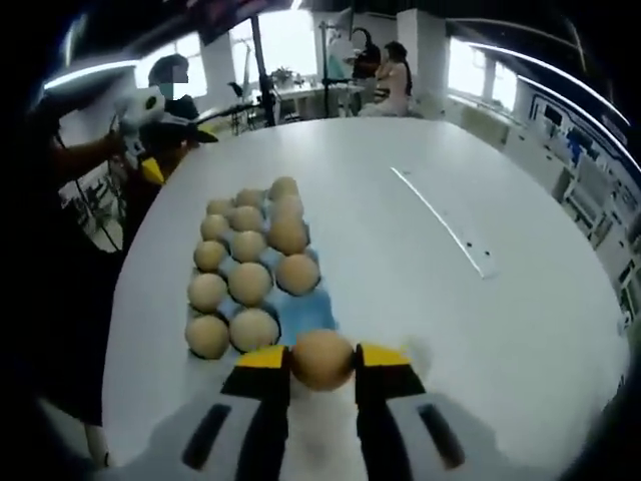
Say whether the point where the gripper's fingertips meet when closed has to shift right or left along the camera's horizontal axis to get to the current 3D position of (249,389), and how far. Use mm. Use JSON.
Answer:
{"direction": "left", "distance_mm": 38}

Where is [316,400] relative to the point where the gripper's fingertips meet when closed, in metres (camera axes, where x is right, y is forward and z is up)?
(-0.016, 0.003, -0.063)

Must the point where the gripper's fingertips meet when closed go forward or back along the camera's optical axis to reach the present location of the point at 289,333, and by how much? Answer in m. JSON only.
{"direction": "forward", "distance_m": 0.037}

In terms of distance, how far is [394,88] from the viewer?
1.602 m

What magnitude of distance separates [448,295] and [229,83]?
8.407 ft

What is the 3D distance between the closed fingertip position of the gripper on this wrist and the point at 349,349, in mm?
24

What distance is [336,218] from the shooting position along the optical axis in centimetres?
30.6

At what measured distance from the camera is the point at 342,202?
0.330 metres

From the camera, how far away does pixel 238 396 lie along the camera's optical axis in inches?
2.14

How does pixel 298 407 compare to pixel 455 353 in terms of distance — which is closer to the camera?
pixel 298 407

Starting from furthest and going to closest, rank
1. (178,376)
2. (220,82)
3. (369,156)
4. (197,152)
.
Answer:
1. (220,82)
2. (197,152)
3. (369,156)
4. (178,376)

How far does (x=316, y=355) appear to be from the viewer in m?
0.098

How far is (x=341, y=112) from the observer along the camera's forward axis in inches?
85.15

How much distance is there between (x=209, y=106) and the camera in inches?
117.71

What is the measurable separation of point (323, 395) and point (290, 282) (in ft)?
0.336

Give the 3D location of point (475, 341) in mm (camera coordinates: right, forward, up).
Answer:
(165, 167, -102)

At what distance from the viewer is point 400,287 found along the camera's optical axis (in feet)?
0.733

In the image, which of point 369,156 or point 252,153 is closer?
point 369,156

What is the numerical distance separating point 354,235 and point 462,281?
15.6cm

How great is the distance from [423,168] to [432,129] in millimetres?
411

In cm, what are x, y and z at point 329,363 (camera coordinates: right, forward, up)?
(0.3, 9.5, -5.9)

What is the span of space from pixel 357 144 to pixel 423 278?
41.2cm

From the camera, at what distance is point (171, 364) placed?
164 millimetres

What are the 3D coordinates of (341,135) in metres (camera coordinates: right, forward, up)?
(0.053, 0.558, 0.326)

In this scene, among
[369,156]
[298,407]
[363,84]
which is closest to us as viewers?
[298,407]

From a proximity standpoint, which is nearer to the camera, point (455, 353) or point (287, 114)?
point (455, 353)

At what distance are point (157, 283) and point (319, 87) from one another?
7.463ft
